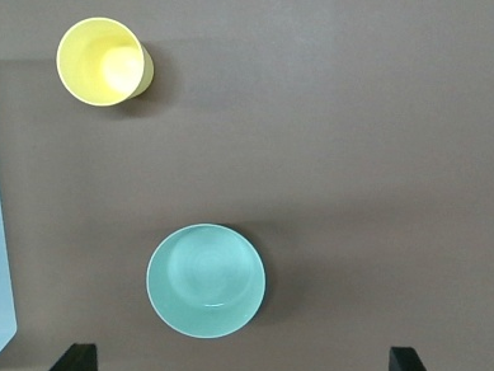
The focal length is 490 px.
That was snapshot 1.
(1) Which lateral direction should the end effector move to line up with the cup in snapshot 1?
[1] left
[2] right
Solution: 1
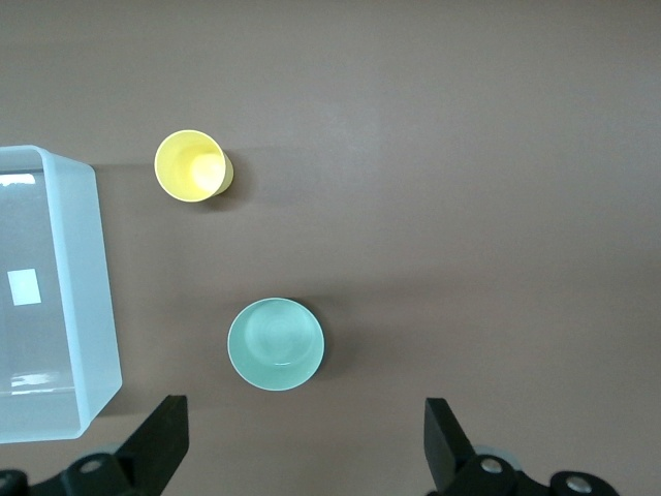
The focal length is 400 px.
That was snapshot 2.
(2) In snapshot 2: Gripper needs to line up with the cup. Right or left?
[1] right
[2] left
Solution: 2
